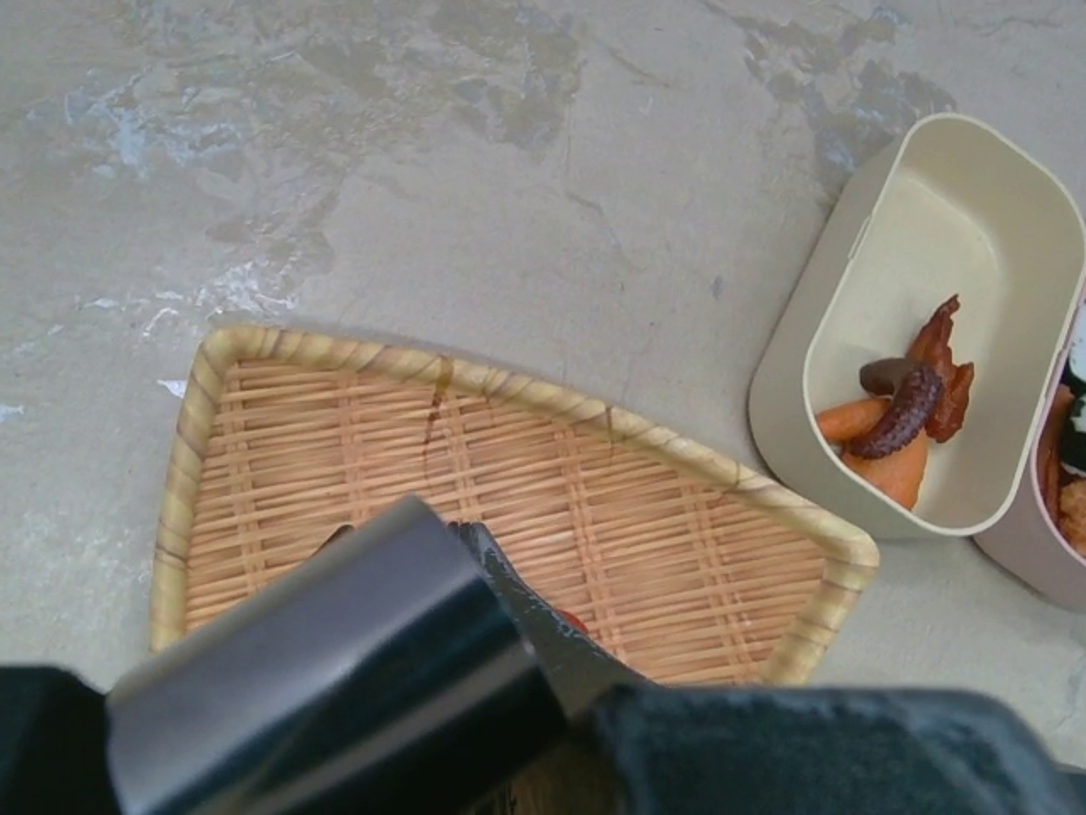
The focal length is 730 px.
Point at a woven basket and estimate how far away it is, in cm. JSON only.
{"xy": [710, 573], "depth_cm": 24.4}
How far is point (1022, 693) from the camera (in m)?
0.312
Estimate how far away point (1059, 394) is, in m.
0.324
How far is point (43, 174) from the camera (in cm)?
26.9
